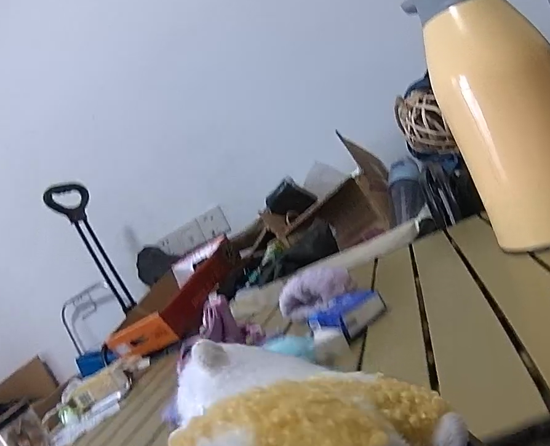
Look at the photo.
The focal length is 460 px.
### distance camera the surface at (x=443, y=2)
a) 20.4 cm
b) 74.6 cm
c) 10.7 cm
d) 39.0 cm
d)

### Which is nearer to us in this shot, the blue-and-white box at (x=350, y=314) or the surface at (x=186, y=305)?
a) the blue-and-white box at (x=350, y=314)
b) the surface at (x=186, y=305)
a)

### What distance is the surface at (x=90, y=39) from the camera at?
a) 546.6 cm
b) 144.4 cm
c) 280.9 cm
b)

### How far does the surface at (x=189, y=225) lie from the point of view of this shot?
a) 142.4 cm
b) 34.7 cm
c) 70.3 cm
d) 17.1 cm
a)

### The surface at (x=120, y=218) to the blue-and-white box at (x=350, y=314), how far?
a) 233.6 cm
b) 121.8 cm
b)

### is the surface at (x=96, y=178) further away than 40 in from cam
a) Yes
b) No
a)

